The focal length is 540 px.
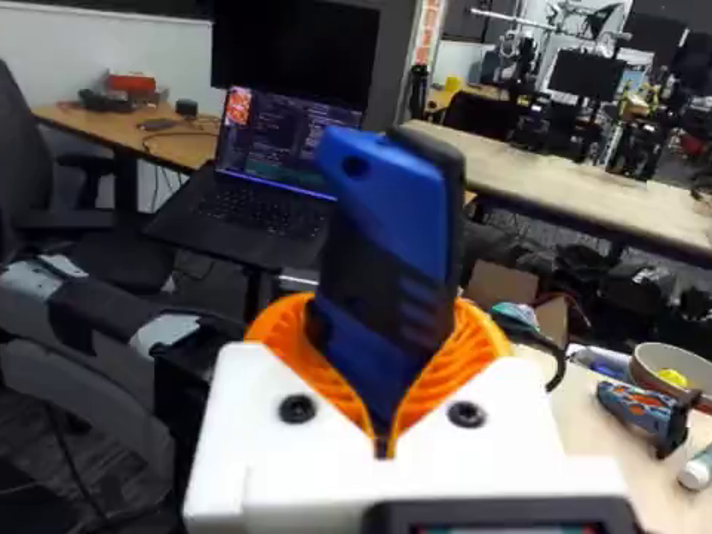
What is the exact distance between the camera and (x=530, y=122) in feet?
8.18

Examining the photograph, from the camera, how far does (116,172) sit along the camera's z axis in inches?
82.78

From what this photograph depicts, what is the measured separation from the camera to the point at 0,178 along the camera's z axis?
138.8cm

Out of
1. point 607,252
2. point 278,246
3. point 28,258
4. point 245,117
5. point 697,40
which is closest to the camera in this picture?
point 28,258

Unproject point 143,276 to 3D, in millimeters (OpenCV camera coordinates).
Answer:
(-591, 26, 1524)

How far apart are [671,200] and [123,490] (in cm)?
229.0

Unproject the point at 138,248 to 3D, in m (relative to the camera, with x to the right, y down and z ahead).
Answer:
(-0.653, -0.057, 1.648)

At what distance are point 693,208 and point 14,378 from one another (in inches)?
97.00

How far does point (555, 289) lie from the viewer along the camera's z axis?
2.46 metres

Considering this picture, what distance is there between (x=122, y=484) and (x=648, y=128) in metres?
2.54

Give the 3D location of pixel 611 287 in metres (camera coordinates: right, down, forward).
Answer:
(1.133, 0.088, 2.379)

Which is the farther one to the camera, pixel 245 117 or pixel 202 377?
pixel 245 117

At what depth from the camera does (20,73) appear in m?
1.80

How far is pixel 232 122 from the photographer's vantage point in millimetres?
1132

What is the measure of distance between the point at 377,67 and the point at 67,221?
6.006ft

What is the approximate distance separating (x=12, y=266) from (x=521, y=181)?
6.336 ft

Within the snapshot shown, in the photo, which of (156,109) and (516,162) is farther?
(516,162)

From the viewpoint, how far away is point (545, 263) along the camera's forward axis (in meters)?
2.51

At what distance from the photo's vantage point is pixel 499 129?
339.7 centimetres

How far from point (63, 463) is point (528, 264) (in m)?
2.00

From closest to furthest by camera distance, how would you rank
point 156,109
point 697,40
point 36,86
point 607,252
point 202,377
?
point 202,377 → point 36,86 → point 156,109 → point 607,252 → point 697,40

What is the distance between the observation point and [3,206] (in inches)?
53.89
